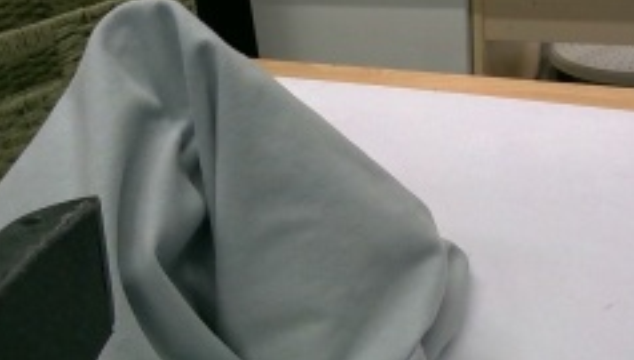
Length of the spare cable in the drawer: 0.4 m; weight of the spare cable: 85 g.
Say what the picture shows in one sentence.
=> The picture shows a rumpled grey cloth raised into a peak beside a white tabletop with a wooden edge.
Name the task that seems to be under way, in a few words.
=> Handling or folding a cloth
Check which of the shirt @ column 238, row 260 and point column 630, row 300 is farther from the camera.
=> point column 630, row 300
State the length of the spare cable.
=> The spare cable is 0.4 m long.
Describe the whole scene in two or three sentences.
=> A piece of grey fabric is bunched up into a peak over a white surface with a wooden edge. A dark, angular object juts in at the lower left, and a greenish-brown woven-looking texture fills the upper left corner. Behind the table are a pale grey panel and part of a round light-coloured seat or similar object.
